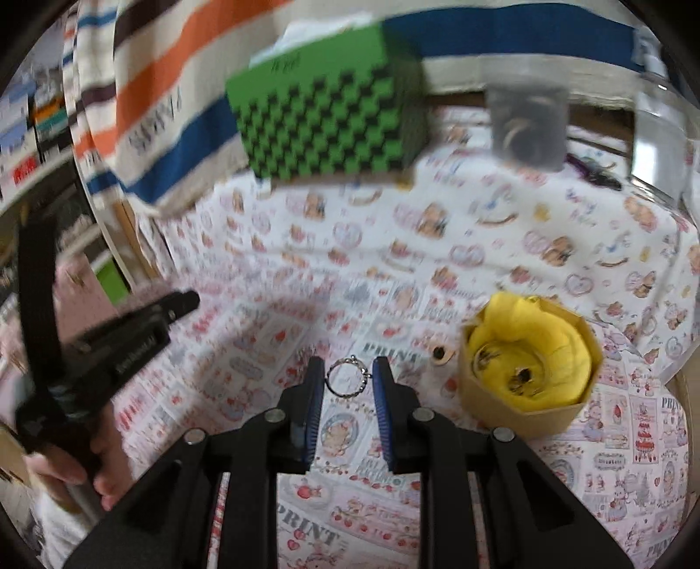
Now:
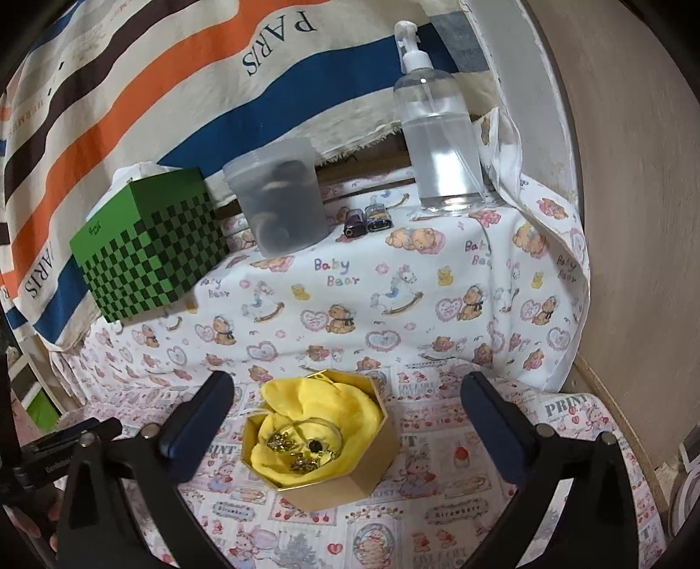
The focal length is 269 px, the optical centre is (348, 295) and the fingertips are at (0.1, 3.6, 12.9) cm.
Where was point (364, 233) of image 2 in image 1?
[603, 185]
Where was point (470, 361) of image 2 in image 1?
[622, 333]
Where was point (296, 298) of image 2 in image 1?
[534, 216]
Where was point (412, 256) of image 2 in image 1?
[635, 226]
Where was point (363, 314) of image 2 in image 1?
[580, 256]
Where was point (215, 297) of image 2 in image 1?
[441, 183]
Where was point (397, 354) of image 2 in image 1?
[579, 302]
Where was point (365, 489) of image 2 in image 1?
[562, 425]
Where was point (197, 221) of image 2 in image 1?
[417, 97]
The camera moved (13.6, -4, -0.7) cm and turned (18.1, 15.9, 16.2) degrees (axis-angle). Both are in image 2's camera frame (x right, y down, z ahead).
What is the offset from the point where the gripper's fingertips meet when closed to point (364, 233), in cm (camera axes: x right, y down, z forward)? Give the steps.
Same point in image 1: (603, 185)
Lens distortion: too large to triangulate
Depth ≈ 23.8 cm
Right of the camera = (x − centre x) × depth / focal length = (364 − 348) × 23.8 / 269 = 1.4 cm
Down from the camera = (y − centre y) × depth / focal length = (233 − 295) × 23.8 / 269 = -5.5 cm
Offset = (right, down, depth) − fingertips = (1.4, -5.5, 23.8) − (0.1, 3.6, 12.9) = (1.3, -9.1, 10.9) cm
Between the fingers? no
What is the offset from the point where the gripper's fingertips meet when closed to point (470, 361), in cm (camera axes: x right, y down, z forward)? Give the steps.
Same point in image 1: (622, 333)
Lens distortion: too large to triangulate
Depth ≈ 26.8 cm
Right of the camera ≈ 13.4 cm
Down from the camera ≈ 7.3 cm
Offset = (right, down, depth) − fingertips = (13.4, 7.3, 26.8) − (0.1, 3.6, 12.9) = (13.3, 3.7, 13.9) cm
Between the fingers? no
